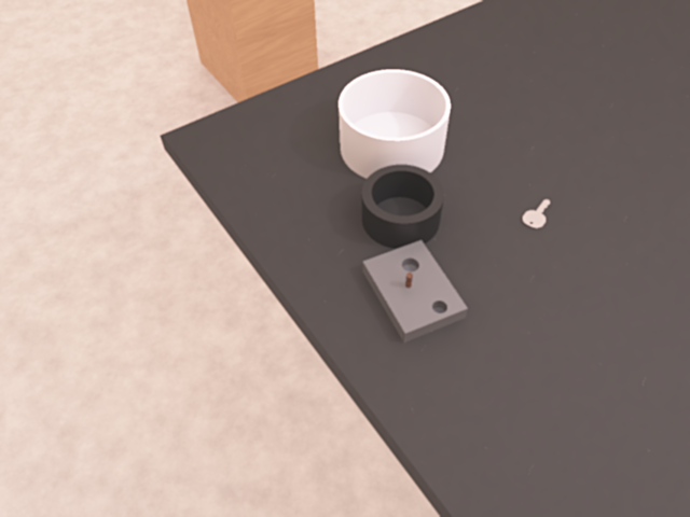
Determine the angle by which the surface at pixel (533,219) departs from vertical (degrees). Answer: 89°
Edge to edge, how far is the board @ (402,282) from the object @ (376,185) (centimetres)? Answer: 0.5 centimetres
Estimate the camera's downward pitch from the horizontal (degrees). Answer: 52°
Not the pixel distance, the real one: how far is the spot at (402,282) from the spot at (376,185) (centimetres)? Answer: 13.9 centimetres
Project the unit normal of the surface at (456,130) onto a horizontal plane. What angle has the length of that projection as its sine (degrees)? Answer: 0°
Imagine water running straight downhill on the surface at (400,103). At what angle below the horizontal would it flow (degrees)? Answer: 90°
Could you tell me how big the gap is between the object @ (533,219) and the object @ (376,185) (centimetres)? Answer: 10.3 centimetres
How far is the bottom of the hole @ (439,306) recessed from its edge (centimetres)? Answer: 1.4 centimetres
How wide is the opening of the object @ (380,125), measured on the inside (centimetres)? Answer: 13.6 centimetres
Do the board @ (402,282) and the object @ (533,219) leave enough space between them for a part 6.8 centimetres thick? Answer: Yes
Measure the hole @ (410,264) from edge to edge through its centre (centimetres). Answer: 2.0 centimetres
